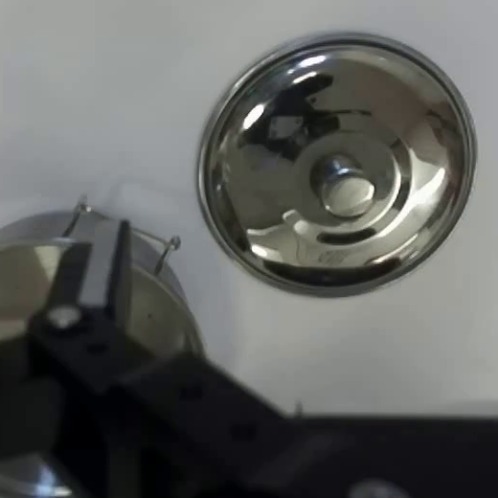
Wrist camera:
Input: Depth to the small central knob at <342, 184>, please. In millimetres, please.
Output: about 248 mm
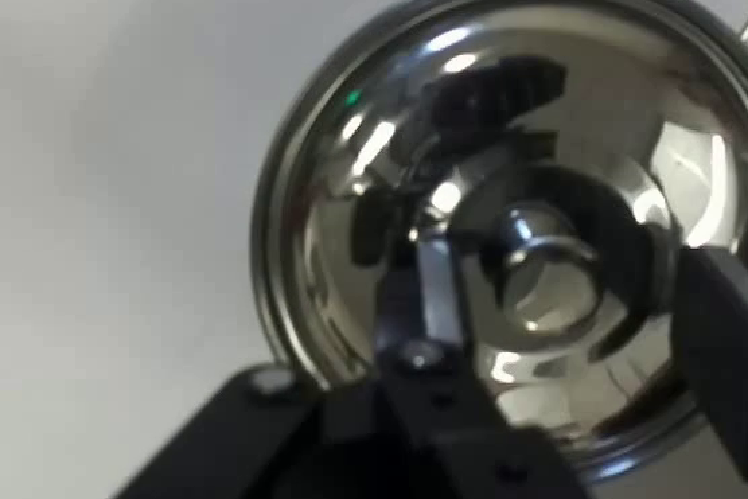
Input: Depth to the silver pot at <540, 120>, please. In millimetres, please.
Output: about 178 mm
